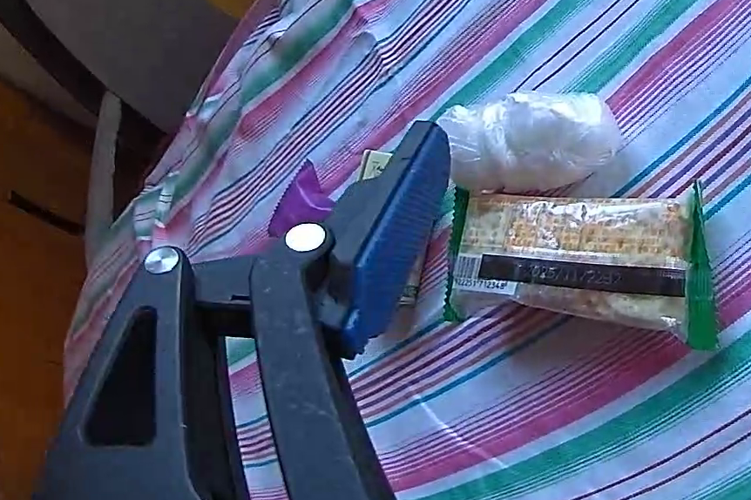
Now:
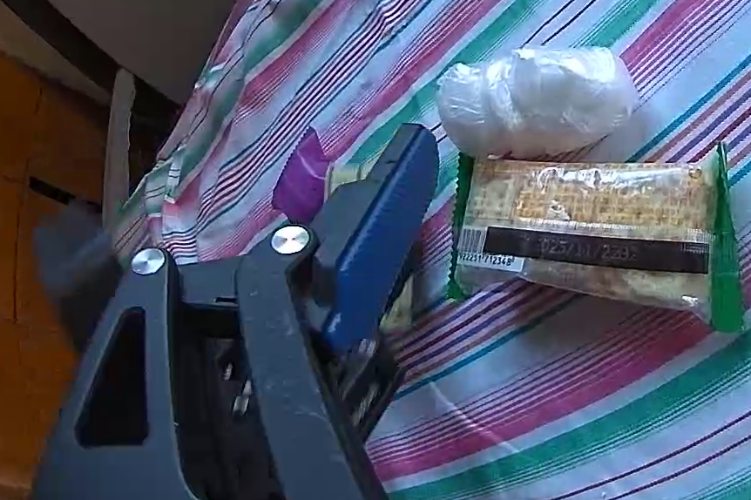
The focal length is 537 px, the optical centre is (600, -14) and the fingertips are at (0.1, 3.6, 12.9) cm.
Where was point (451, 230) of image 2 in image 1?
[447, 258]
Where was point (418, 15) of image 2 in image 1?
[415, 58]
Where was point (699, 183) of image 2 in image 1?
[676, 216]
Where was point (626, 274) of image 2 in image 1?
[610, 297]
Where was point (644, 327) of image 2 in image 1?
[625, 348]
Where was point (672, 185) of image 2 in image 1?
[652, 217]
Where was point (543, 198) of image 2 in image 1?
[534, 228]
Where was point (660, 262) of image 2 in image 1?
[642, 286]
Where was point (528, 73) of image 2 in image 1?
[521, 115]
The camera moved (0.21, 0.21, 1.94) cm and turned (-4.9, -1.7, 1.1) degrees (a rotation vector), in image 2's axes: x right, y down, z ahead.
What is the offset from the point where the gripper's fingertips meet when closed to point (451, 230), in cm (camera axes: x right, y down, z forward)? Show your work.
In image 1: (447, 258)
Lens distortion: too large to triangulate
Depth by eye ≈ 21.4 cm
Right of the camera ≈ -6.6 cm
Down from the camera ≈ 10.8 cm
From the fingertips = (right, down, depth) − fingertips = (-6.6, 10.8, 21.4) − (0.1, 3.6, 12.9) = (-6.7, 7.2, 8.5) cm
If I closed now, would that point be between the fingertips? no
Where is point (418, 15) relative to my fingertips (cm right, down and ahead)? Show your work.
In image 1: (415, 58)
Lens distortion: too large to triangulate
Depth by eye ≈ 28.7 cm
Right of the camera ≈ -10.1 cm
Down from the camera ≈ 1.6 cm
From the fingertips = (right, down, depth) − fingertips = (-10.1, 1.6, 28.7) − (0.1, 3.6, 12.9) = (-10.2, -2.0, 15.8) cm
If I closed now, would that point be between the fingertips? no
